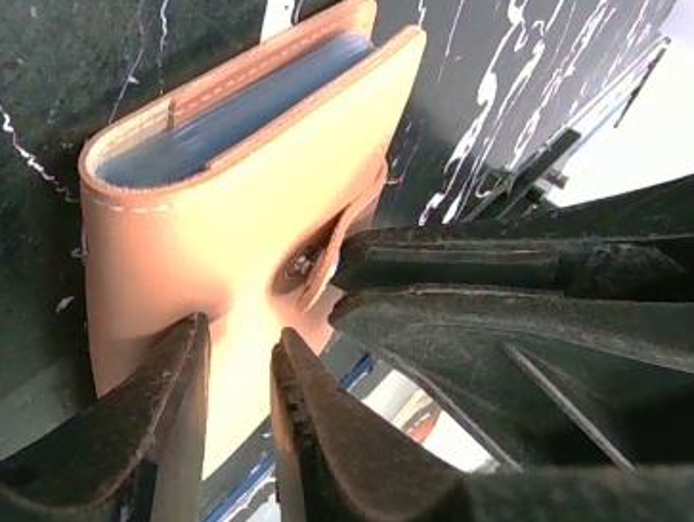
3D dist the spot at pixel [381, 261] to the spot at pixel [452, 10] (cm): 7.8
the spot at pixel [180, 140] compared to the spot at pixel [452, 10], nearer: spot at pixel [180, 140]
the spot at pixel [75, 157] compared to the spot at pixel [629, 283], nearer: spot at pixel [75, 157]
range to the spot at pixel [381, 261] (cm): 17.1
